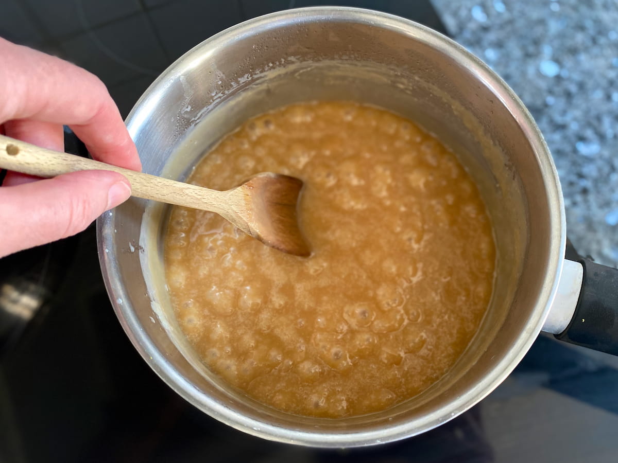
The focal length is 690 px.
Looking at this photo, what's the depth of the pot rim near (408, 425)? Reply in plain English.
Relative to the camera, the pot rim near (408, 425) sits at a depth of 23.5 cm.
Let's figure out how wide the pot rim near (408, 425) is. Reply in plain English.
The pot rim near (408, 425) measures 16.5 cm across.
